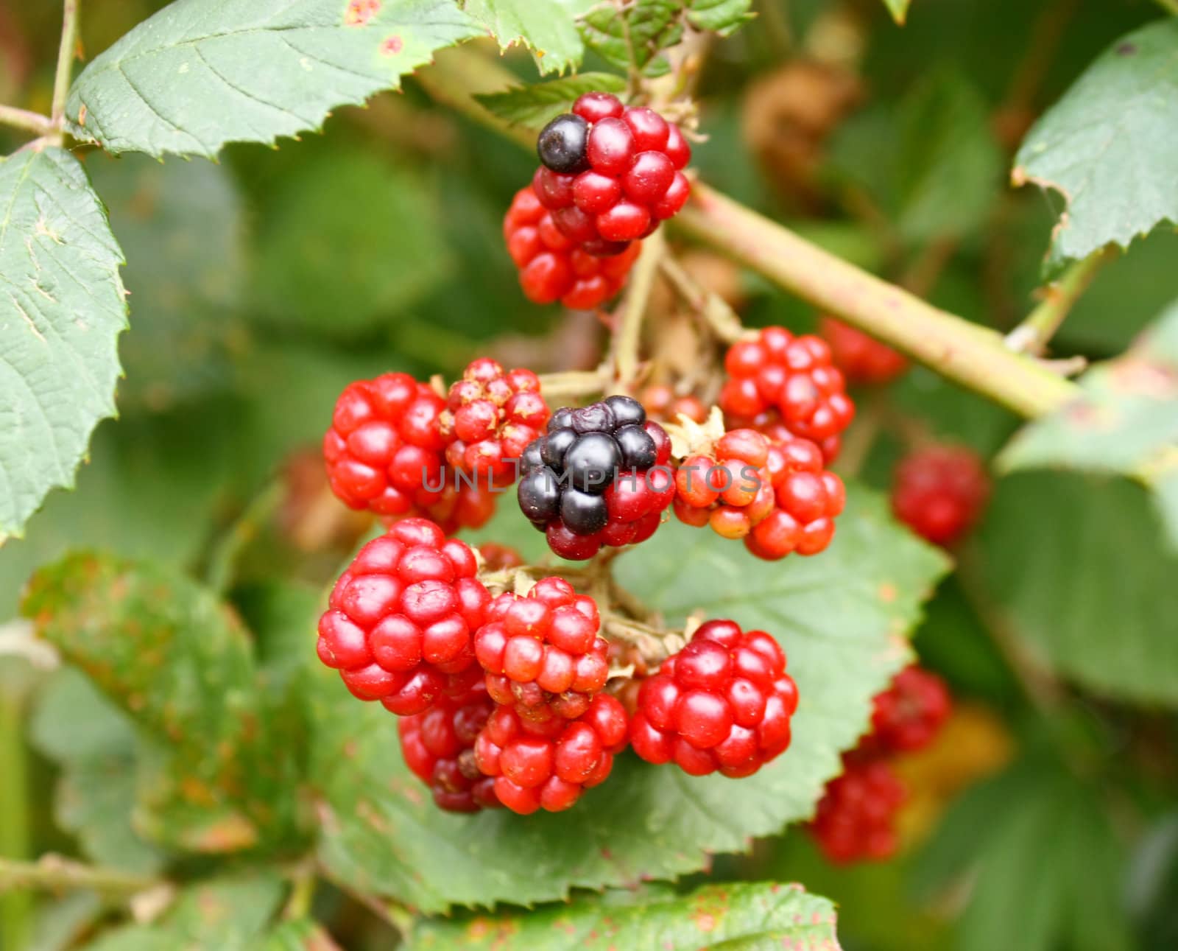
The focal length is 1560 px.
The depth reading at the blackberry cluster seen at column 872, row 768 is 22.9 centimetres.
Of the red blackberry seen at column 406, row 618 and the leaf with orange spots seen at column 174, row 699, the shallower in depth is the red blackberry.
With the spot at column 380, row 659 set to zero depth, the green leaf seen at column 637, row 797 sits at 2.7 centimetres.
